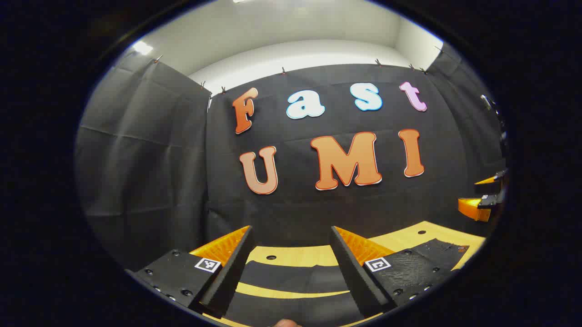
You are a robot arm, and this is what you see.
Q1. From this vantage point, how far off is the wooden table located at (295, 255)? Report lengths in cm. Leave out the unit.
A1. 66.3

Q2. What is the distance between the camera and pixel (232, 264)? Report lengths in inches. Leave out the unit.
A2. 2.8

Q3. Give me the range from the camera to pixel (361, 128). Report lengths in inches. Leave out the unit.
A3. 28.4

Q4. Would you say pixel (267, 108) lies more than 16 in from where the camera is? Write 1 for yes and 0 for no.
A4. 1

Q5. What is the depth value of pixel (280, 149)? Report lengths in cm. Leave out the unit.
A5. 86.1

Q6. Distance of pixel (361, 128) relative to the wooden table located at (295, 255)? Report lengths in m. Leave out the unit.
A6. 0.881

